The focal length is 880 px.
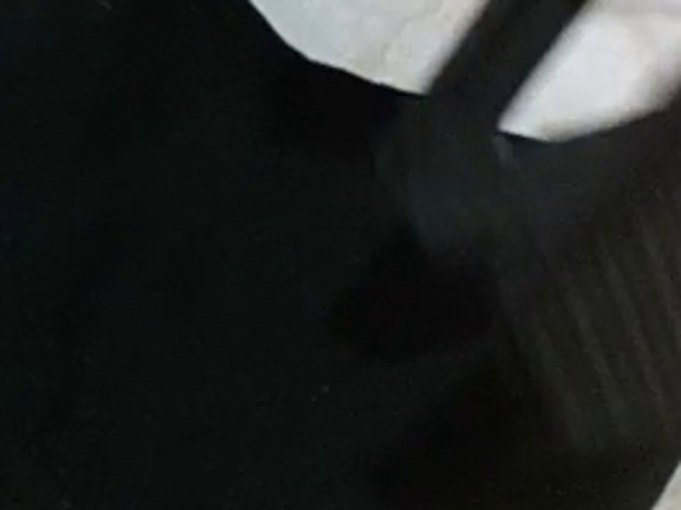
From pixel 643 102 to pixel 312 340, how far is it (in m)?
0.14

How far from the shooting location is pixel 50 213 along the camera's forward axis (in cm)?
16.7

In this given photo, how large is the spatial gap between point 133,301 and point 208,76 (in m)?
0.06

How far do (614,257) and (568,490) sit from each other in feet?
0.41

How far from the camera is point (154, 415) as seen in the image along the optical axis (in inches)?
6.15

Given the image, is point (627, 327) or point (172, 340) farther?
point (172, 340)

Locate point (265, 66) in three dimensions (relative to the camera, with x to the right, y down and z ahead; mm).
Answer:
(-17, -45, 205)

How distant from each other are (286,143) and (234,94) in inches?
0.69

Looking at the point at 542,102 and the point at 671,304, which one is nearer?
the point at 671,304

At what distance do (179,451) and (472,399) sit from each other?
61mm

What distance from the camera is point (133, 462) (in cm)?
15.0

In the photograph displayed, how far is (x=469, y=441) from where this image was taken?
17.4cm

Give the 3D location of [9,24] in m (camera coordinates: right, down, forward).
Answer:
(-0.073, -0.053, 0.184)

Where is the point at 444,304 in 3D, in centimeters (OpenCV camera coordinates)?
(2.2, 1.0, 18.6)

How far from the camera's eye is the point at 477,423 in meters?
0.18

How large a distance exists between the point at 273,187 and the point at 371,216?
0.02m

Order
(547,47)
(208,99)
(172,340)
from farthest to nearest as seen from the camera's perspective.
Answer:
(208,99) → (172,340) → (547,47)

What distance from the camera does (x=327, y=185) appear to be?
0.629ft

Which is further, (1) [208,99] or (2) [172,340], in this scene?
(1) [208,99]

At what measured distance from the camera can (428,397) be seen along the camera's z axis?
17.5cm

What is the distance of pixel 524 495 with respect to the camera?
17.1 cm

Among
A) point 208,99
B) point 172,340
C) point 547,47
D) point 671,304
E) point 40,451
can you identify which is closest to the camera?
point 671,304

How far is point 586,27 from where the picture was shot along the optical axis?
0.26 metres
